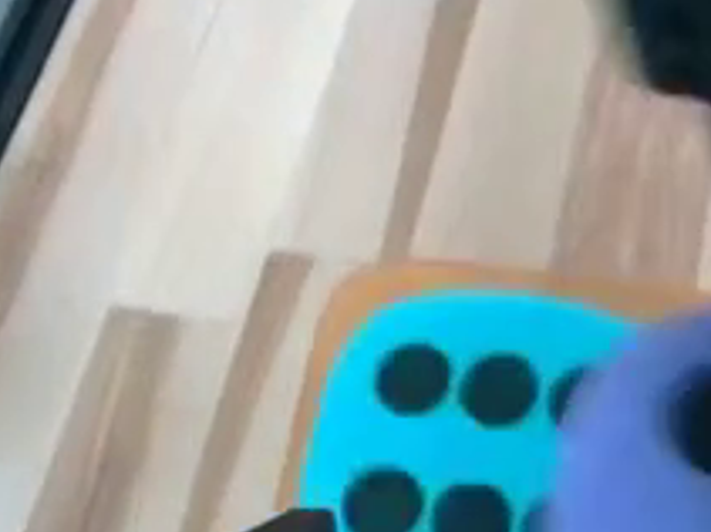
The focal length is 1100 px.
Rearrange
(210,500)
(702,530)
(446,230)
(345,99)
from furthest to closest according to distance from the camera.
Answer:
1. (345,99)
2. (446,230)
3. (210,500)
4. (702,530)

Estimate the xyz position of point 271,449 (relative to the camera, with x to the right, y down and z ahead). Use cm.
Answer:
(-2.3, 5.4, 33.1)

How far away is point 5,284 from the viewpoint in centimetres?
38.1

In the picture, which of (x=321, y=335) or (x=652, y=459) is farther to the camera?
(x=321, y=335)

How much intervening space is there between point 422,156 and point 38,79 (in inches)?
5.49

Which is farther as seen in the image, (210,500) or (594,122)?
(594,122)

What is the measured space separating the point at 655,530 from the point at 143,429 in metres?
0.234

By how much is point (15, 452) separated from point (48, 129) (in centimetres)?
11.5

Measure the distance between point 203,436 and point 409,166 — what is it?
0.107 metres

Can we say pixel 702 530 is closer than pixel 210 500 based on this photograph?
Yes

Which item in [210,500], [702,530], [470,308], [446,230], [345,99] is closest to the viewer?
[702,530]

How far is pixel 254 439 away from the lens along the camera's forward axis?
1.095 ft

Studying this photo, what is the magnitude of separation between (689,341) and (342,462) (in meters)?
0.110

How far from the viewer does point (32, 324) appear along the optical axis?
37.2 cm

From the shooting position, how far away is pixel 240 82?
0.400 meters

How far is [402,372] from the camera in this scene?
243 mm

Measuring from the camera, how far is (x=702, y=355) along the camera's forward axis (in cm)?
14.1

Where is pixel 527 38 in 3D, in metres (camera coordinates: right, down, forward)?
(0.059, -0.078, 0.382)

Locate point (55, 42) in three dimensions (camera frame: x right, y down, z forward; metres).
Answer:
(-0.100, -0.077, 0.427)

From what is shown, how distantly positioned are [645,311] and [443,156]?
0.286ft

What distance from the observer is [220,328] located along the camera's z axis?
0.355 metres

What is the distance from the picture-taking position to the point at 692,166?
1.124 feet

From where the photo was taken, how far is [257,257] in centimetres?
36.4
